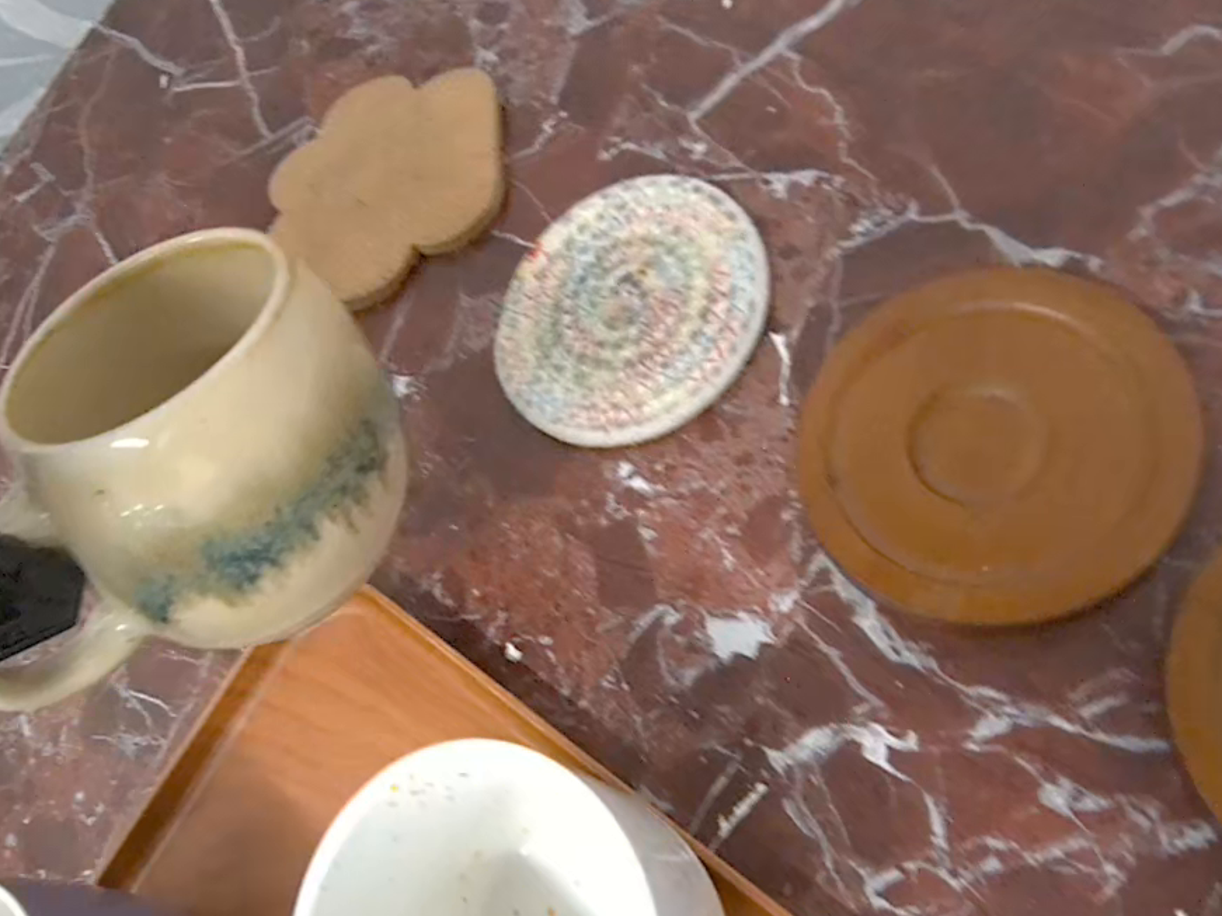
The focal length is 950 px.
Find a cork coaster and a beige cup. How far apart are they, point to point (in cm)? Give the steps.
Cork coaster: pixel (392, 190), depth ~ 42.6 cm
Beige cup: pixel (195, 406), depth ~ 22.1 cm
Difference in the image plane ~ 12.0 cm
Depth difference = 42.6 - 22.1 = 20.5 cm
Distance = sqrt(difference in the image plane**2 + depth difference**2) = sqrt(12.0**2 + 20.5**2) = 23.8 cm
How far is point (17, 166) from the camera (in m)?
0.573
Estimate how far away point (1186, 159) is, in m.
0.298
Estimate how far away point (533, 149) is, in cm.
41.1
